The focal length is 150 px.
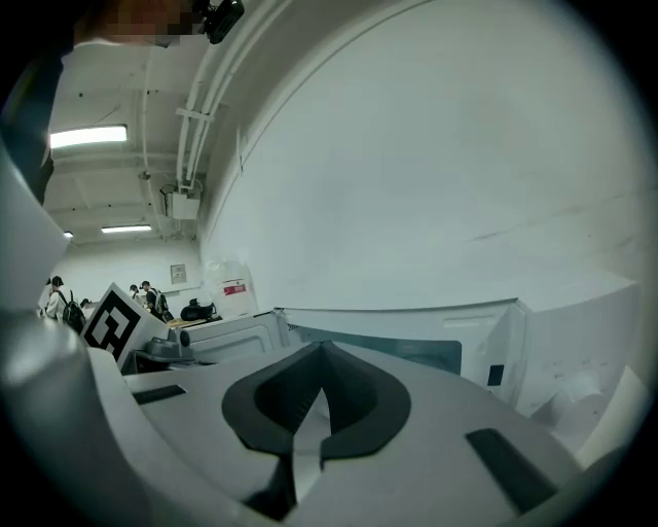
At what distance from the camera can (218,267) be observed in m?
1.06

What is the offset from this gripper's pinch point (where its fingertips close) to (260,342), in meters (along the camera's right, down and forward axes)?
(-0.121, 0.095, 0.161)

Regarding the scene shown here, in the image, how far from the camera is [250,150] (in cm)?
105.9

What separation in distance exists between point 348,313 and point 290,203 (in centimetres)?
69.7

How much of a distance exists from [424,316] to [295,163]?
0.83 m

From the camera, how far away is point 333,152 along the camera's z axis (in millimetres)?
536

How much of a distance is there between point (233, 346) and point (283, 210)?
0.70m

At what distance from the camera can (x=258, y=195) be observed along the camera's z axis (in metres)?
0.96

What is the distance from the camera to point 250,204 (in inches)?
41.71

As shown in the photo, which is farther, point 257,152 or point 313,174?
point 257,152

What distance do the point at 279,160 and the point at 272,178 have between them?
0.12m

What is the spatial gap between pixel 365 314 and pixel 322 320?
75mm

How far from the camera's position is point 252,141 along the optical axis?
103.2 centimetres

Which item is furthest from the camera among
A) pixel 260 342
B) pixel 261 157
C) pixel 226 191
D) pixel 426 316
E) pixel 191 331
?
pixel 226 191

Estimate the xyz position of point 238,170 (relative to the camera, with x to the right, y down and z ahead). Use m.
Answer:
(-0.868, -0.919, 1.250)

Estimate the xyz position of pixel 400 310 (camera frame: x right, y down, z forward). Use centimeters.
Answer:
(7.1, 4.4, 13.9)

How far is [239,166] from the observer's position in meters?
1.22

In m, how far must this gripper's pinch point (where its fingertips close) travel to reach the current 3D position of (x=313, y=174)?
0.68

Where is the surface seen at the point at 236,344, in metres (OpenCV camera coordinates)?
(-0.164, 0.144, 0.241)

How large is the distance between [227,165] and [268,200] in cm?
130.7

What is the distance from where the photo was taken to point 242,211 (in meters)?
1.17

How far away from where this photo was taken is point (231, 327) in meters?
0.24

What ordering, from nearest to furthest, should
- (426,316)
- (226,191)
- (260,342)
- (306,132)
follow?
1. (426,316)
2. (260,342)
3. (306,132)
4. (226,191)

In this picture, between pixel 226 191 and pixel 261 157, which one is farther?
pixel 226 191

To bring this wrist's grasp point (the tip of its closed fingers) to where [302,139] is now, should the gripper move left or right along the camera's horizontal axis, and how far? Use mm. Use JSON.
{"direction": "left", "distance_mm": 115}

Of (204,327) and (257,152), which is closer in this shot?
(204,327)

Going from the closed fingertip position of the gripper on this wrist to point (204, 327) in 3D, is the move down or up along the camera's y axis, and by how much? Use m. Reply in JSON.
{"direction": "down", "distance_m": 0.053}
